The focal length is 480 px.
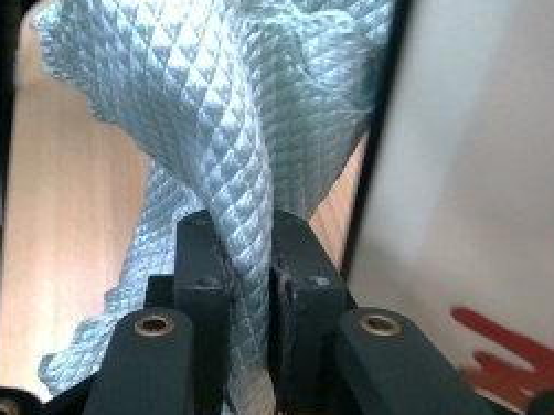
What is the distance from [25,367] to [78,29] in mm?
144

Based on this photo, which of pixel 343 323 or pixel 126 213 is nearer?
pixel 343 323

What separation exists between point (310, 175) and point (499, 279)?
3.8 cm

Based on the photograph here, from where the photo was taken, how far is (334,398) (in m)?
0.076

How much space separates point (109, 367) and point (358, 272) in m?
0.049

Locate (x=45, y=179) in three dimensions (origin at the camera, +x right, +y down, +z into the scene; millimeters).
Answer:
(-113, -14, 220)

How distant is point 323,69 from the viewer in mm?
95

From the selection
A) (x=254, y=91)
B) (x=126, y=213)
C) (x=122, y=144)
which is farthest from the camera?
(x=122, y=144)

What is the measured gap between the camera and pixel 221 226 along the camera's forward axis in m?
0.086

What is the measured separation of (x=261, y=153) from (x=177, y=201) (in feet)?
0.098

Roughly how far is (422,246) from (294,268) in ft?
0.082

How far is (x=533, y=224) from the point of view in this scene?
7.6 centimetres

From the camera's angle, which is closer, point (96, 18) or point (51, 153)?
point (96, 18)

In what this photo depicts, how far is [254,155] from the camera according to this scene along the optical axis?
0.270 feet

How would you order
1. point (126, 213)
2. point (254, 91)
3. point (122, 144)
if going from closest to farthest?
point (254, 91), point (126, 213), point (122, 144)

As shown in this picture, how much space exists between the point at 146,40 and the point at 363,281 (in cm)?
5.8

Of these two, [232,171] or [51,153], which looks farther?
[51,153]

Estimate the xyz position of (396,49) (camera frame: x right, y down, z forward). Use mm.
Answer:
(16, -22, 71)

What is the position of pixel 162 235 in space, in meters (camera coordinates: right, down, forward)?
(-0.027, 0.007, 0.112)

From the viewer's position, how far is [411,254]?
0.305ft

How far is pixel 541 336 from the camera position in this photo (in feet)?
0.292

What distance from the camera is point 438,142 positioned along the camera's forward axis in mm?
76

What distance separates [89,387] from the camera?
0.065m
